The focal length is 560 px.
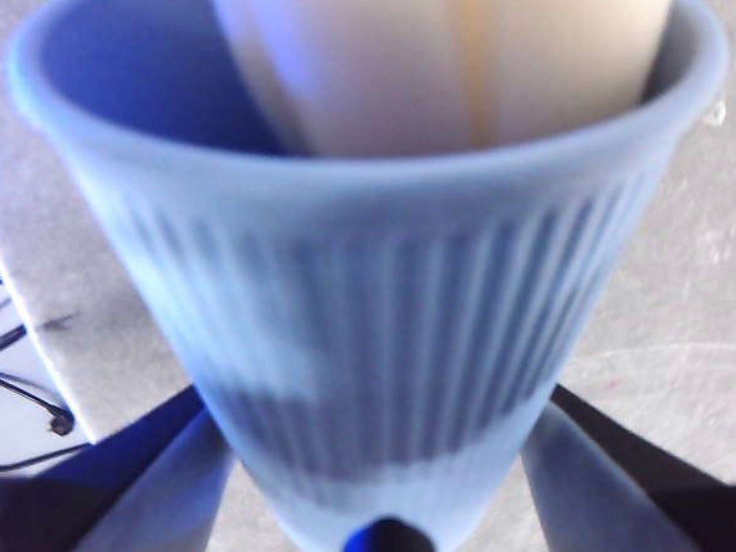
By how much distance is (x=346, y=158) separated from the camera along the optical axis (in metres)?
0.120

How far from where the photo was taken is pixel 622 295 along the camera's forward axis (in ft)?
0.970

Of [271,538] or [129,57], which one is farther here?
[129,57]

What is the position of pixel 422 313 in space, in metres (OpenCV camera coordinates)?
(0.006, 0.004, 0.060)

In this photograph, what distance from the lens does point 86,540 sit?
57mm

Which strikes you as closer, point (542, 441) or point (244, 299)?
point (244, 299)

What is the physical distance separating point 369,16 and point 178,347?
7.3 centimetres

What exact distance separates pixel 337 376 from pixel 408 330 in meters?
0.012

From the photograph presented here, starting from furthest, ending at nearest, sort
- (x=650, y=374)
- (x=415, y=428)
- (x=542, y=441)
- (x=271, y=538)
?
(x=650, y=374) > (x=542, y=441) > (x=415, y=428) > (x=271, y=538)

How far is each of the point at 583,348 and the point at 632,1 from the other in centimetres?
24.1

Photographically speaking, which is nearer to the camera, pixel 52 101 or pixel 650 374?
pixel 52 101

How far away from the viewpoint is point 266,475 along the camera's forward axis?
8.2 cm

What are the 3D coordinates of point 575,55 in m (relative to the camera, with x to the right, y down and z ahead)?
(0.036, -0.038, 0.096)

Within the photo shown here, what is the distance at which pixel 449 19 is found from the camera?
0.351ft

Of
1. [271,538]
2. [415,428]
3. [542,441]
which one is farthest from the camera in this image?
[542,441]

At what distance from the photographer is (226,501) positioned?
56 millimetres

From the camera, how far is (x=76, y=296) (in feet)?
0.534

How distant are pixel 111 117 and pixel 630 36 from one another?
0.263ft

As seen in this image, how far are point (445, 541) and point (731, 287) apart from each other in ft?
1.139

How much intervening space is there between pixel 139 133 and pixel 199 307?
33mm

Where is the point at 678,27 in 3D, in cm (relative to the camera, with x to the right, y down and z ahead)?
(4.2, -3.4, 7.6)

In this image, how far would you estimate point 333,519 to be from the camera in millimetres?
93

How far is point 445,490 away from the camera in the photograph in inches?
3.11
